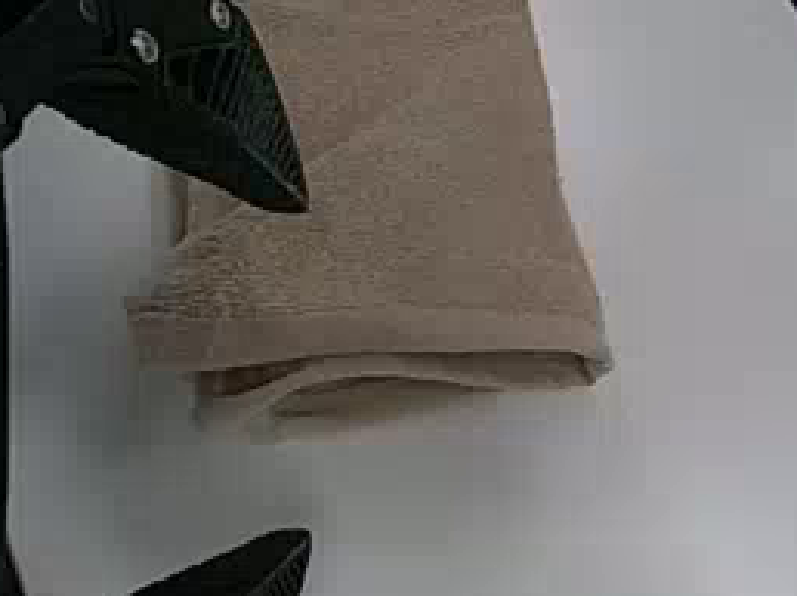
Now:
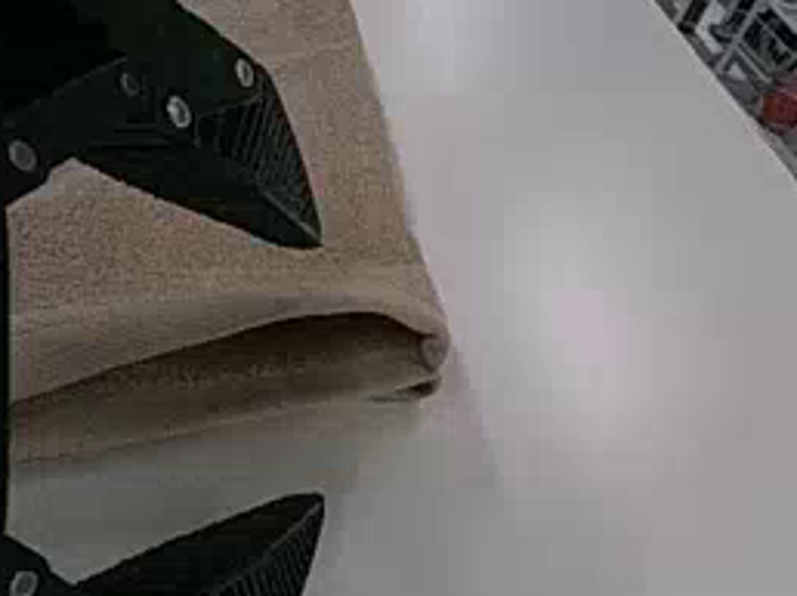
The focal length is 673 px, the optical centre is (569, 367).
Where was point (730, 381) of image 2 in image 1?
[698, 77]
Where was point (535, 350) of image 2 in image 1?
[570, 46]
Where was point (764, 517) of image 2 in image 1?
[725, 161]
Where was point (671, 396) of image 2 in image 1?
[661, 84]
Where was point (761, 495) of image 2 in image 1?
[722, 149]
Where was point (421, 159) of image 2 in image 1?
out of view
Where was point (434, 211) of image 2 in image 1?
out of view
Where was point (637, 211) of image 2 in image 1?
out of view
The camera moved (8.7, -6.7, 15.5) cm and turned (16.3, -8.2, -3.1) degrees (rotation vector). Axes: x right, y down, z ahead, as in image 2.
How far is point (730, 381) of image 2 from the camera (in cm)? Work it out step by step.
Match in image 1: (698, 77)
Lens distortion: small
Without the rotation = (698, 77) rotated by (-16.3, 8.2, 3.1) degrees = (798, 287)
Shift in y = 287 - 381 = -94 px
Pixels from centre = 287 - 367 = -80 px
Depth = (focal length * move down - pixels from centre * move ahead) / shift = (673 * (-6.7) - (-80) * 15.5) / (-94) = (-4509.1 - (-1240)) / (-94) = -3269.1 / (-94) = 34.8 cm
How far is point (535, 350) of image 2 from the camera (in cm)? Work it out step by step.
Match in image 1: (570, 46)
Lens distortion: small
Without the rotation = (570, 46) rotated by (-16.3, 8.2, 3.1) degrees = (675, 259)
Shift in x = 675 - 535 = 140 px
Pixels from centre = 675 - 569 = 106 px
Depth = (focal length * move right - pixels from centre * move ahead) / shift = (673 * 8.7 - 106 * 15.5) / 140 = (5855.1 - 1643) / 140 = 4212.1 / 140 = 30.1 cm
